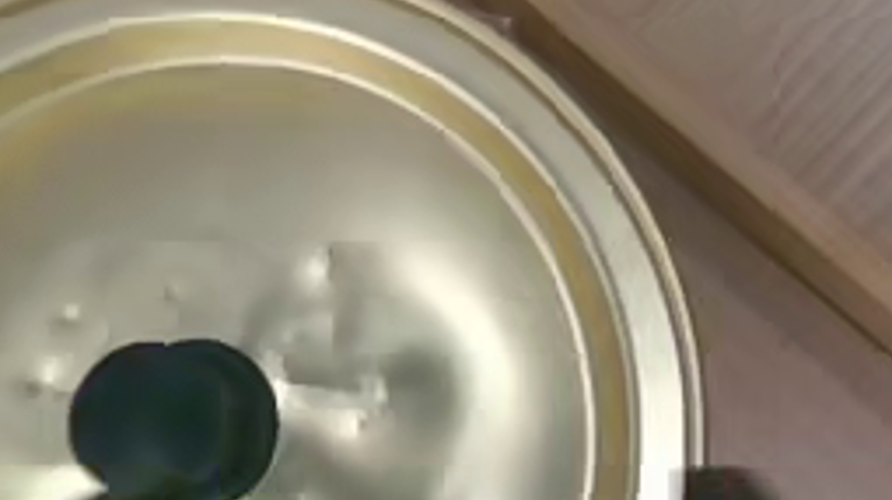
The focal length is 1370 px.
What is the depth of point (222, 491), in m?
0.23
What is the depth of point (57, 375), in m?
0.26
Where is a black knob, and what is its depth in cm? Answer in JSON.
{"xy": [173, 421], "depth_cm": 22.6}
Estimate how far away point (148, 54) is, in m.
0.27
